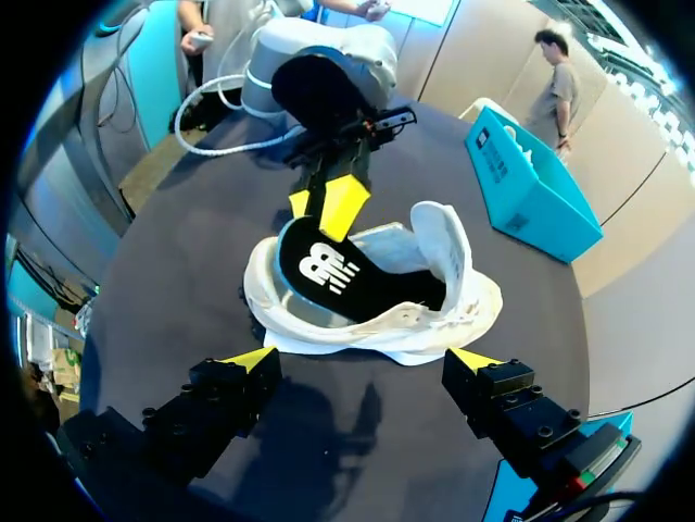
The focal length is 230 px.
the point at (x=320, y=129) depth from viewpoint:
18.0 cm
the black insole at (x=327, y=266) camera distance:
15.4 cm
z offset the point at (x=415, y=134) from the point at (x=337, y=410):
30.3 cm
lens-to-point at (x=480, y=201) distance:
42.4 cm
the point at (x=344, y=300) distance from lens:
16.4 cm
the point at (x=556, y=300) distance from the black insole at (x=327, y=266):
48.1 cm
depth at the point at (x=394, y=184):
38.1 cm
